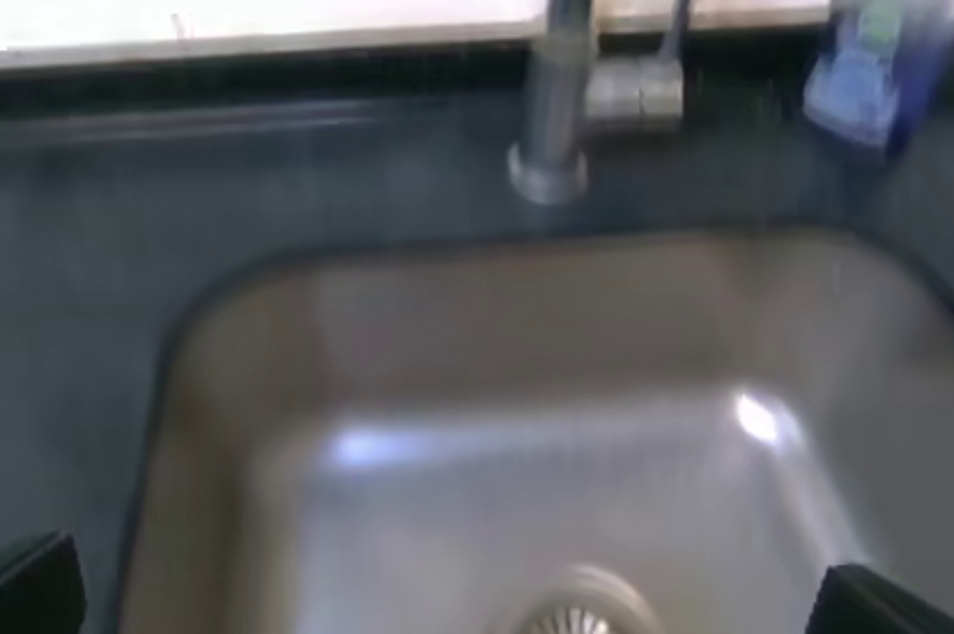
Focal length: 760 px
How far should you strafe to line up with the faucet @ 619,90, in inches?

Right by 3.7 inches

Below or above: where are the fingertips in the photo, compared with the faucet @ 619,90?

Below

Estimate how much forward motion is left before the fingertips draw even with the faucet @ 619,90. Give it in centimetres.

~37.6 centimetres

